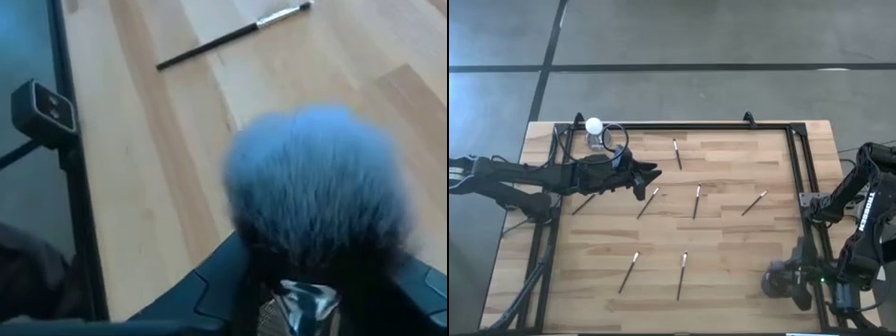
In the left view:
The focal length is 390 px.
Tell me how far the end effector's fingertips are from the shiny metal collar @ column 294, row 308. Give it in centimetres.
Approx. 3.2 centimetres
